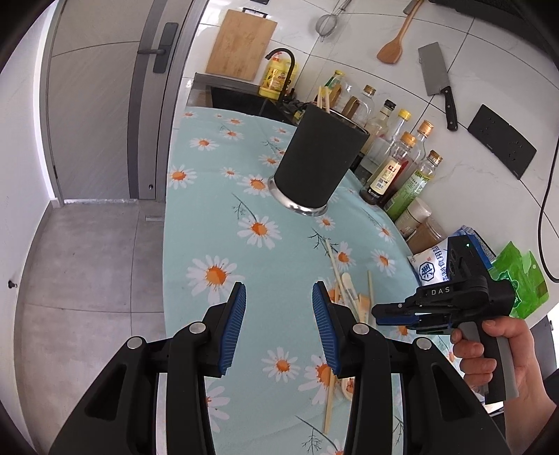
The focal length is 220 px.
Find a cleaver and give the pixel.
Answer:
(436,80)

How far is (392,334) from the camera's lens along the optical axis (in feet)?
0.831

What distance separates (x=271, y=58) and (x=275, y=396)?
1.211 m

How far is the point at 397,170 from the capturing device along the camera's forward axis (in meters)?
0.429

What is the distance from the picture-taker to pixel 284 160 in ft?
1.122

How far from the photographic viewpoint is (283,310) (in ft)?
0.740

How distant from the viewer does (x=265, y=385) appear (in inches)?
6.39

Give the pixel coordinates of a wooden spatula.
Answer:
(394,42)

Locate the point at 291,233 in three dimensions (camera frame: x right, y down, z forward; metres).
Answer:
(0.015, -0.001, 0.314)

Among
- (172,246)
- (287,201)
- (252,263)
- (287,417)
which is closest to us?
(287,417)

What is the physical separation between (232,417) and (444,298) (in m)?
0.234

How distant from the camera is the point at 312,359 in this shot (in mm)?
196

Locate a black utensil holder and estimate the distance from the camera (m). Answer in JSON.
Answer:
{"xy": [320, 159], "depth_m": 0.297}

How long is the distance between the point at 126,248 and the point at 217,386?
4.021ft

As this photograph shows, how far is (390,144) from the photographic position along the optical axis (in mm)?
479

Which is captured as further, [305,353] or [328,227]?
[328,227]

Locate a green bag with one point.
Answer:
[520, 276]

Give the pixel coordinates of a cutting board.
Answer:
(240, 45)

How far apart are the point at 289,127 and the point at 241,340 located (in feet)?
2.238

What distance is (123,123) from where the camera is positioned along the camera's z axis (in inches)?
32.57

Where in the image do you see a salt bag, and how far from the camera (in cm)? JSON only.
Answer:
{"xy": [433, 266], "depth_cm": 34.5}

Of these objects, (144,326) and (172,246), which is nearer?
(172,246)

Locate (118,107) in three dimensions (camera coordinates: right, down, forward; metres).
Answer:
(-0.857, -0.669, 0.750)
